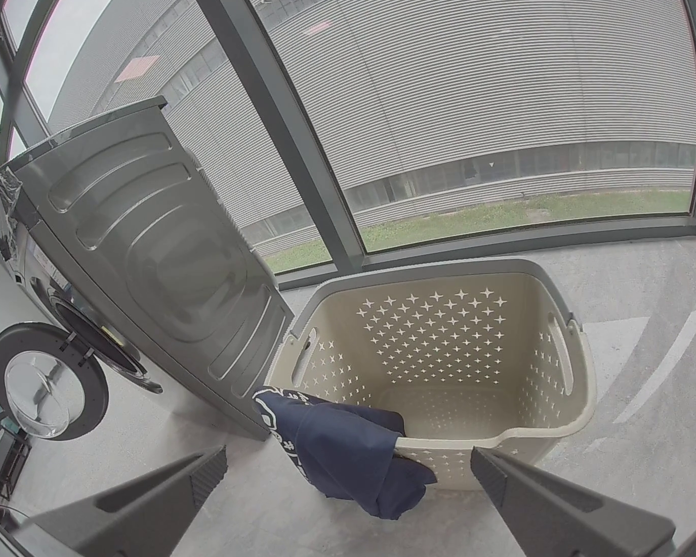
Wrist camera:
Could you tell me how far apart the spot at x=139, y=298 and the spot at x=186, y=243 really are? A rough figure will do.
Close to 159 millimeters.
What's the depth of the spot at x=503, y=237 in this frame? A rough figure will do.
It's roughly 881 millimeters from the lens.
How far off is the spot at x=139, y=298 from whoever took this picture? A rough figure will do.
Around 401 millimeters.
